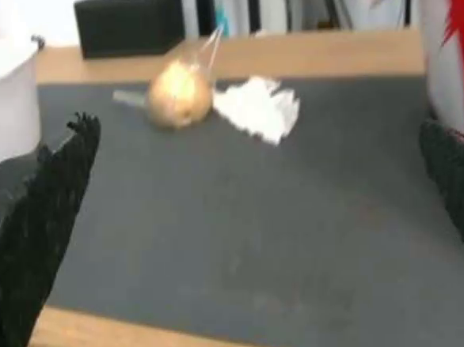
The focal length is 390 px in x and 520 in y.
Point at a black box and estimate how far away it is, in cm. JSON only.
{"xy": [135, 24], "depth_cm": 78.7}
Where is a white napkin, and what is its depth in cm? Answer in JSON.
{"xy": [259, 111], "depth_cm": 48.0}
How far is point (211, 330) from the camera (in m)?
0.254
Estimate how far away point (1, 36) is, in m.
1.054
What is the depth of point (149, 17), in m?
0.776
